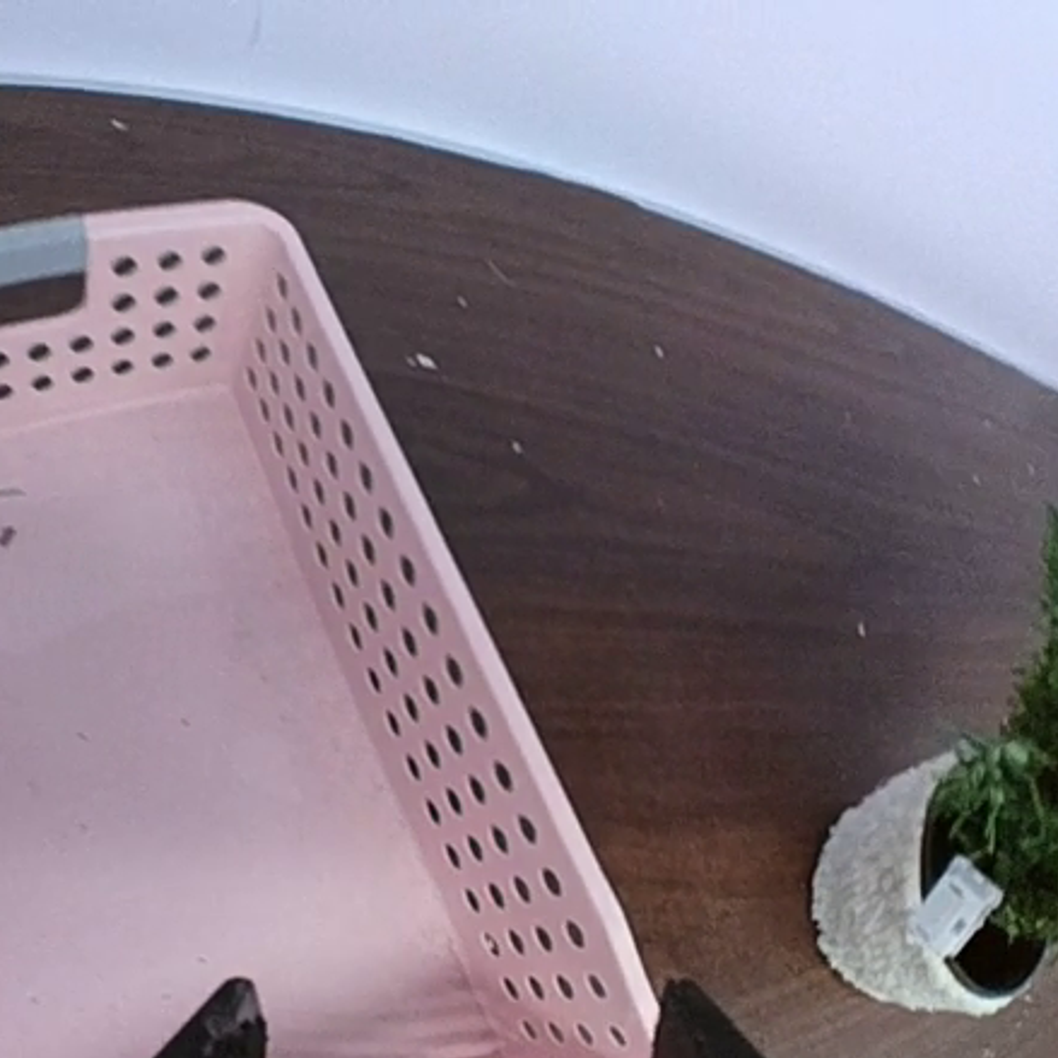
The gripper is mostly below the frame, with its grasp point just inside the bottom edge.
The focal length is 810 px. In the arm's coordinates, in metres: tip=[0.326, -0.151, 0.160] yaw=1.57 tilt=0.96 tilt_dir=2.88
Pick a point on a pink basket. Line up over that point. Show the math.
Pink basket: at (85, 688)
Spot straight below the gripper: (283, 1003)
Error right in the picture ≈ -0.072 m
Error up in the picture ≈ 0.090 m
Picture right, in the arm's axes = (cos(yaw), sin(yaw)) = (cos(1.57), sin(1.57)) = (0.001, 1.000)
Picture up, in the arm's axes = (-sin(yaw), cos(yaw)) = (-1.000, 0.001)
Move = error right × picture right + error up × picture up = -0.072 × (0.001, 1.000) + 0.090 × (-1.000, 0.001) = (-0.090, -0.072) m
New position = tip + move = (0.326, -0.151) + (-0.090, -0.072) = (0.236, -0.223) m
Distance to move = √((-0.090)² + (-0.072)²) = 0.115 m
Lined up before moving (within 0.02 m)? 0.115 ≥ 0.02, so no
